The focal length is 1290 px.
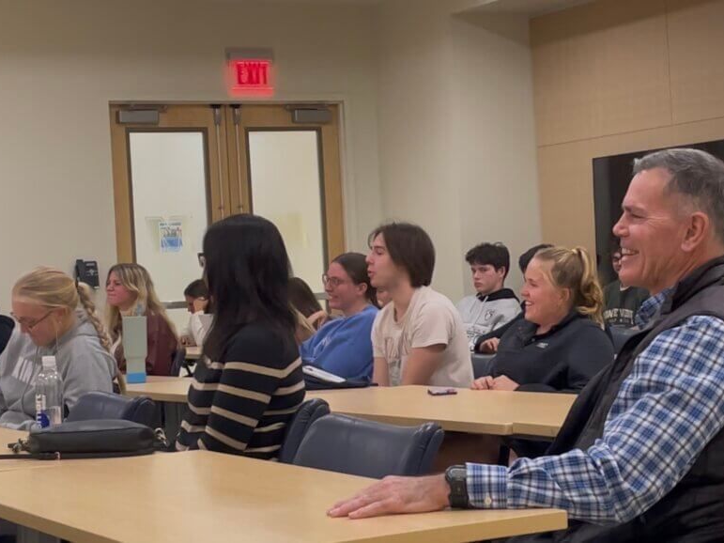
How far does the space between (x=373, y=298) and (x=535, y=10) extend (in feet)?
13.9

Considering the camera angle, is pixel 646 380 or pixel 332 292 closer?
pixel 646 380

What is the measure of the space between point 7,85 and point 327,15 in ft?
8.58

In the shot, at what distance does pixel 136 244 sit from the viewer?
997 centimetres

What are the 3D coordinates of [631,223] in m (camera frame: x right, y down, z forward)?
(0.49, -0.09, 2.34)

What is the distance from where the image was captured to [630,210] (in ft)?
7.67

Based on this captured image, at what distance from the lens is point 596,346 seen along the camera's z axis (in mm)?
4533

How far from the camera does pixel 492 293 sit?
8.82 m

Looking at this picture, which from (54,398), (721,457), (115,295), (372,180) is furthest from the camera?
(372,180)

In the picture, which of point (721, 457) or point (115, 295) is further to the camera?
point (115, 295)

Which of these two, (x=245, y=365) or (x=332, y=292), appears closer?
(x=245, y=365)

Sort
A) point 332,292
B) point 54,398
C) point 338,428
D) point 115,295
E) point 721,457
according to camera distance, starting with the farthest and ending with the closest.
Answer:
1. point 115,295
2. point 332,292
3. point 54,398
4. point 338,428
5. point 721,457

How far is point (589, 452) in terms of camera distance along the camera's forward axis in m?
2.11

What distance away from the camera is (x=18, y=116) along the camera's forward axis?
9.45m

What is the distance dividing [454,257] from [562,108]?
137cm

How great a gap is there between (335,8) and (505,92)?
1671 millimetres

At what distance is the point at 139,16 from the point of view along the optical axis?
9855mm

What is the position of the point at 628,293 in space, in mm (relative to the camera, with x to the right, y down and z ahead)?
(1713, 142, 8274)

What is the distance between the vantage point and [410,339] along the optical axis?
5282 mm

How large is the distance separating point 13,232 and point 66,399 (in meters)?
5.08

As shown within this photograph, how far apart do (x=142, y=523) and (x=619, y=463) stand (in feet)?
2.61

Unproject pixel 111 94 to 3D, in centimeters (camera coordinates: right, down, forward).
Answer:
(-188, -133, 975)

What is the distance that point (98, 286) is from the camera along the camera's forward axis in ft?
31.7
